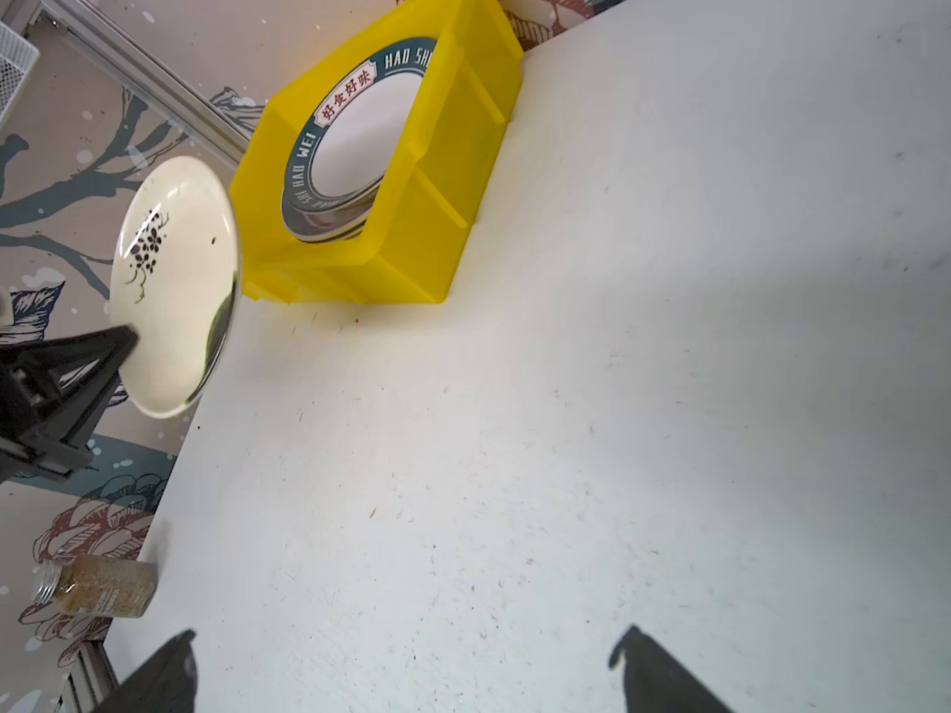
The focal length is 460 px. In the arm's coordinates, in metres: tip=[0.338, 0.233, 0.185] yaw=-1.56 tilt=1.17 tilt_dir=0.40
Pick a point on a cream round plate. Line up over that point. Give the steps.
Cream round plate: pixel (177, 243)
Going straight down, the gripper lands at: (662, 676)
Gap right in the image ≈ -0.200 m
Gap up in the image ≈ 0.253 m
Image right, in the arm's axes = (cos(yaw), sin(yaw)) = (cos(-1.56), sin(-1.56)) = (0.011, -1.000)
Image up, in the arm's axes = (-sin(yaw), cos(yaw)) = (1.000, 0.011)
Move = gap right × image right + gap up × image up = -0.200 × (0.011, -1.000) + 0.253 × (1.000, 0.011) = (0.251, 0.203) m
Target = tip + move = (0.338, 0.233) + (0.251, 0.203) = (0.589, 0.436) m
Length of the move = √(0.251² + 0.203²) = 0.323 m
Lined up before the move (within 0.02 m)? 0.323 ≥ 0.02, so no
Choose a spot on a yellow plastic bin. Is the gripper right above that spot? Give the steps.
Yellow plastic bin: pixel (378, 249)
Going straight down, the gripper lands at: (662, 676)
Gap right in the image ≈ -0.089 m
Gap up in the image ≈ 0.241 m
Image right, in the arm's axes = (cos(yaw), sin(yaw)) = (cos(-1.56), sin(-1.56)) = (0.011, -1.000)
Image up, in the arm's axes = (-sin(yaw), cos(yaw)) = (1.000, 0.011)
Move = gap right × image right + gap up × image up = -0.089 × (0.011, -1.000) + 0.241 × (1.000, 0.011) = (0.240, 0.092) m
Target = tip + move = (0.338, 0.233) + (0.240, 0.092) = (0.578, 0.325) m
Length of the move = √(0.240² + 0.092²) = 0.257 m
Lined up (within 0.02 m)? 0.257 ≥ 0.02, so no
